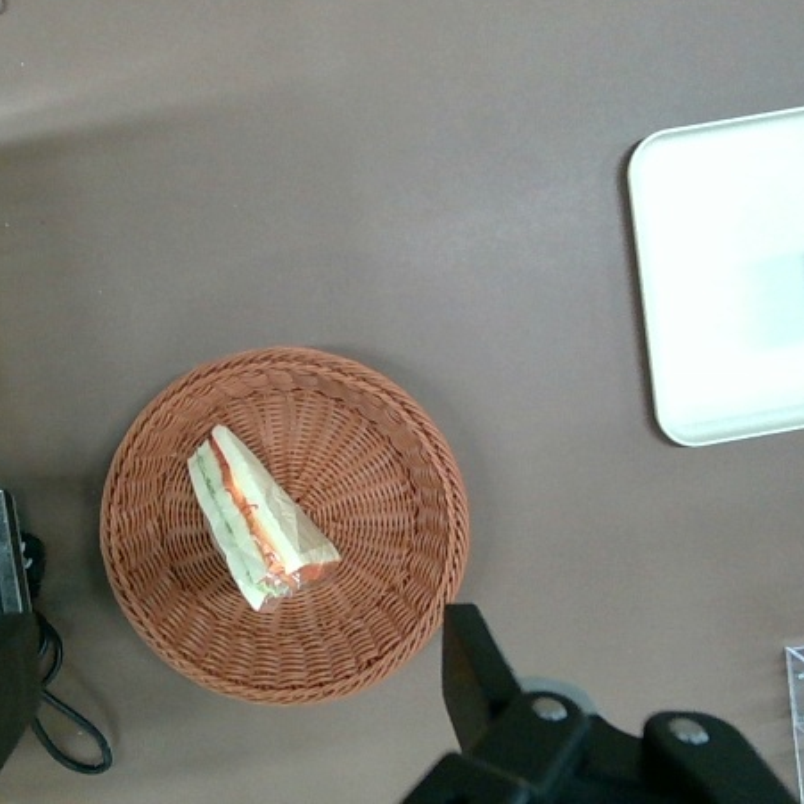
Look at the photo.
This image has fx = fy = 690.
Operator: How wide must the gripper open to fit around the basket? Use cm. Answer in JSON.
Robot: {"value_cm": 29.0}
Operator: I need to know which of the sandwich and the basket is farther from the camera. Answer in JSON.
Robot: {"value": "basket"}
